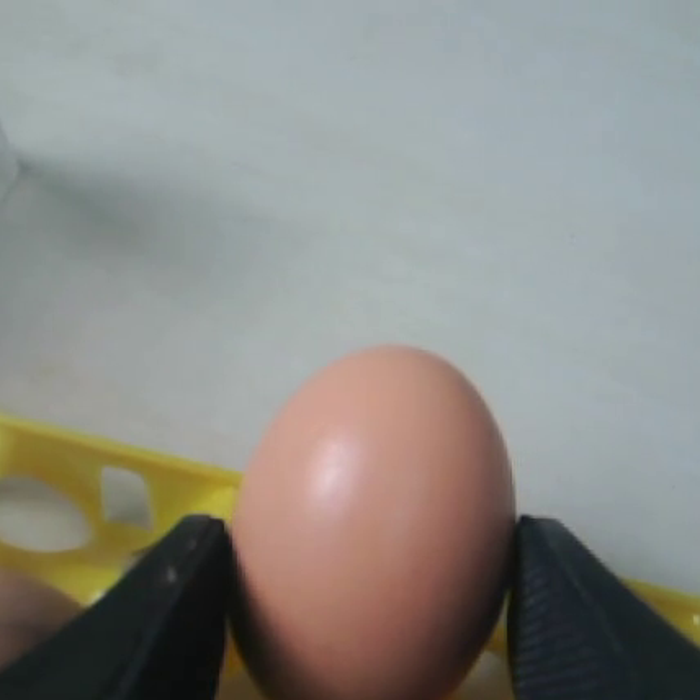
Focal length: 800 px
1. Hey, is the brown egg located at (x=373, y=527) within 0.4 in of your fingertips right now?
No.
